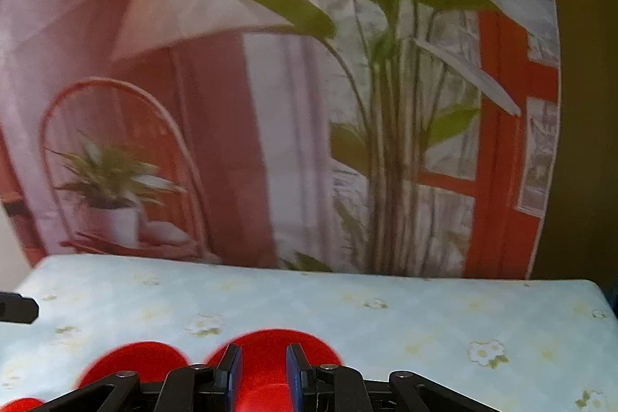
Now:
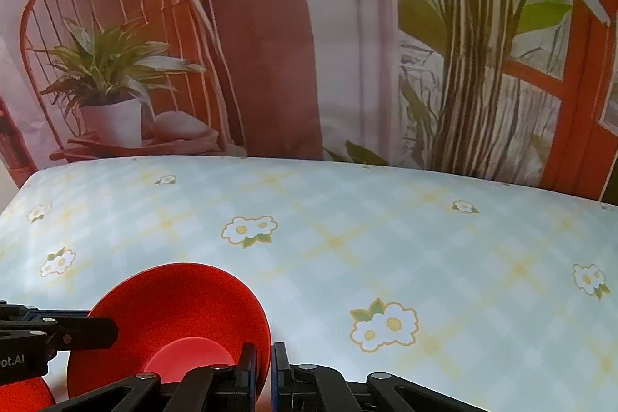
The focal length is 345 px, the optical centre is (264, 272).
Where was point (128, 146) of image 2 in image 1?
[125, 246]
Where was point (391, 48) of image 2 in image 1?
[325, 173]
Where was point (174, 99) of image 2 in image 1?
[163, 212]
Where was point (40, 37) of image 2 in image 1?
[57, 141]
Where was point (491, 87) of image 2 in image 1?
[410, 197]
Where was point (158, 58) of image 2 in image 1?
[150, 178]
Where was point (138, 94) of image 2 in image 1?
[135, 204]
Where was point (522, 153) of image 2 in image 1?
[443, 249]
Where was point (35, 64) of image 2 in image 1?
[52, 162]
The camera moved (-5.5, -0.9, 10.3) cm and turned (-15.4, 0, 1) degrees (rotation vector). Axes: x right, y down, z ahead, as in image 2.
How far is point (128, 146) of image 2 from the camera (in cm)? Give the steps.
Match in image 1: (125, 246)
Lens distortion: too large to triangulate
Depth ≈ 51.7 cm
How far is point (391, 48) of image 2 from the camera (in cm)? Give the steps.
Match in image 1: (325, 173)
Lens distortion: too large to triangulate
Depth ≈ 28.3 cm
